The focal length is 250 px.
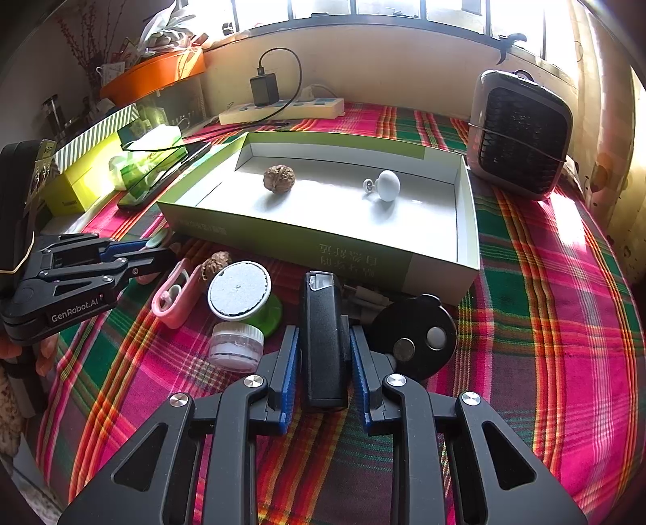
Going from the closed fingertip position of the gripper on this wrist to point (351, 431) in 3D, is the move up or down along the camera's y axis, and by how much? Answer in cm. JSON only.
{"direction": "down", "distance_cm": 3.9}

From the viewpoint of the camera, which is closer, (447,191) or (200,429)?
(200,429)

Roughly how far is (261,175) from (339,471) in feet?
0.85

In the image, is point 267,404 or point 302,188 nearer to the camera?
point 267,404

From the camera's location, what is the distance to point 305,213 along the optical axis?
197mm

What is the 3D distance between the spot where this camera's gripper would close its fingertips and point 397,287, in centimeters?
5.2

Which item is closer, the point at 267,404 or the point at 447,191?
the point at 267,404

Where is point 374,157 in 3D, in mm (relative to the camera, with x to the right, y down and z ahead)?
(54, -113, 227)

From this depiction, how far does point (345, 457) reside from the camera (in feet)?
0.30

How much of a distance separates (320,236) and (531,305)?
0.15 meters

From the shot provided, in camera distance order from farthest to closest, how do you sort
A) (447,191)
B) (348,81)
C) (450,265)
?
(348,81) → (447,191) → (450,265)

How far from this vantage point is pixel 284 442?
0.317 feet

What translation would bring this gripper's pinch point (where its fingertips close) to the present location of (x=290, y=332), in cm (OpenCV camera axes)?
(-1.5, -0.8, -1.9)

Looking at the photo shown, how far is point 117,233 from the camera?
0.22 m

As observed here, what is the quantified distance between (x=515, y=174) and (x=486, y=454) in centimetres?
26.6

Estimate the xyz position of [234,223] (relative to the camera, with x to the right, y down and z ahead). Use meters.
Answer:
(-0.056, -0.031, 0.154)

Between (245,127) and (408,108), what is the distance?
337 mm

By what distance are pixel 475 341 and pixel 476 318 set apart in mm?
16

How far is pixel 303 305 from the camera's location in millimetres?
116

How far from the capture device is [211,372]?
0.12 meters

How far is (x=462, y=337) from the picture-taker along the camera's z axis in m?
0.12

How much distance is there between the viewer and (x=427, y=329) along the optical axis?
10.5 cm

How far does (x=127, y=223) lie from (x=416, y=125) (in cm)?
45.9

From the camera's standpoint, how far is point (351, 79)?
1.343 feet

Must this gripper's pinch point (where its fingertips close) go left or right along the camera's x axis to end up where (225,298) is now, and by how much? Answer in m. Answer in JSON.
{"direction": "left", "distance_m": 0.048}

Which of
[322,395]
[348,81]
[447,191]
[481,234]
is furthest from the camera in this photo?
[348,81]

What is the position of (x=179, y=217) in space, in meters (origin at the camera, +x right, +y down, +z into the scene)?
(-0.116, -0.044, 0.177)
